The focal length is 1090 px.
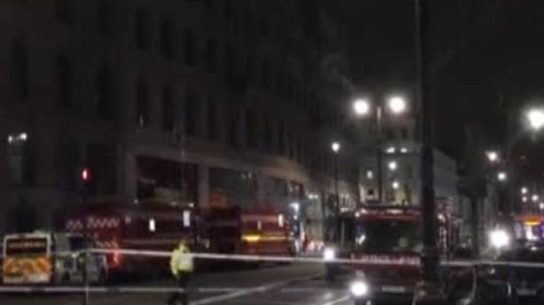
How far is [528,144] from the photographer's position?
1848 inches

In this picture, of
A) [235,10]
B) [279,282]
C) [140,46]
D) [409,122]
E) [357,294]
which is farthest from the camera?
[409,122]

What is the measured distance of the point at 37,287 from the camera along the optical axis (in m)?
29.5

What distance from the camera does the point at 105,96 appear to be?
42148mm

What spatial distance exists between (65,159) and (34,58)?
432cm

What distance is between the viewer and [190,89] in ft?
162

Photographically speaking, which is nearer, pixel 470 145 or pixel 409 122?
pixel 470 145

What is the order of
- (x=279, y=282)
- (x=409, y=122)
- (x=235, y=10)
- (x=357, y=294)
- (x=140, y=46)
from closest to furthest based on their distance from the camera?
1. (x=357, y=294)
2. (x=279, y=282)
3. (x=140, y=46)
4. (x=235, y=10)
5. (x=409, y=122)

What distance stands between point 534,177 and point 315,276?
42.6 m

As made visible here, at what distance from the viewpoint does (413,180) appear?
79.1 metres

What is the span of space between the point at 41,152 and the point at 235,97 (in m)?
28.4

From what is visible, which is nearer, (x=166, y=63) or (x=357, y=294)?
(x=357, y=294)

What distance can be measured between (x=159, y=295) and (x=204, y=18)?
63.9 feet

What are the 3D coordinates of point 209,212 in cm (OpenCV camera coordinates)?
(-237, 229, 4154)

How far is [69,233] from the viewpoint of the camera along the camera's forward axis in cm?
3239

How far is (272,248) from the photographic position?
1884 inches

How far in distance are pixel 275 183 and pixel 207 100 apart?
47.9 ft

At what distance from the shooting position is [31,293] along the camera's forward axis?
99.3 feet

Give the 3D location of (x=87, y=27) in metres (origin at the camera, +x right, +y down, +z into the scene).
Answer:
(-6.80, -4.59, 40.22)

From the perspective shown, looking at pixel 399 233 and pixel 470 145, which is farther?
pixel 470 145

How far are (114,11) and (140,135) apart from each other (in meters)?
14.4

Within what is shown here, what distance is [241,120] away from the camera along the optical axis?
60.2 m

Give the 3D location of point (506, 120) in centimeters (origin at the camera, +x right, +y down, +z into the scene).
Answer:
(761, -104, 3585)
